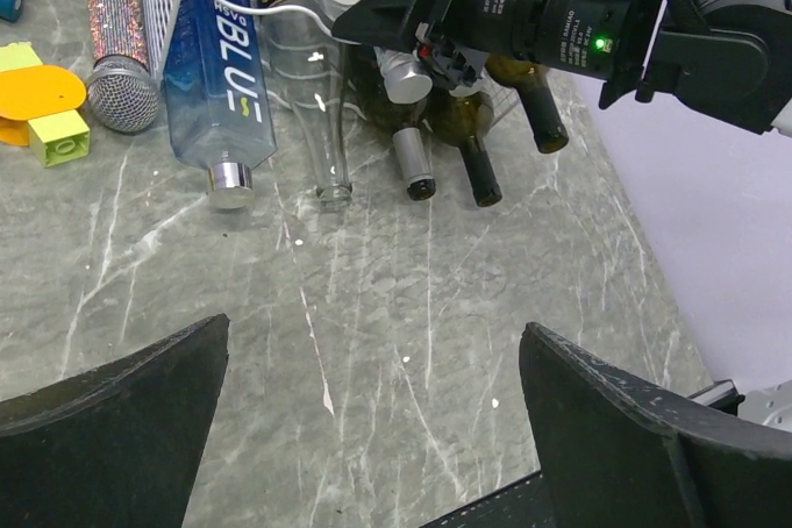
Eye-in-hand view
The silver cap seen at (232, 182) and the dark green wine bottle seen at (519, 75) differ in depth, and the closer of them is the silver cap.
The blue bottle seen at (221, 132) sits 36.0 cm from the camera.
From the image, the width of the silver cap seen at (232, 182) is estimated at 3.0 cm.
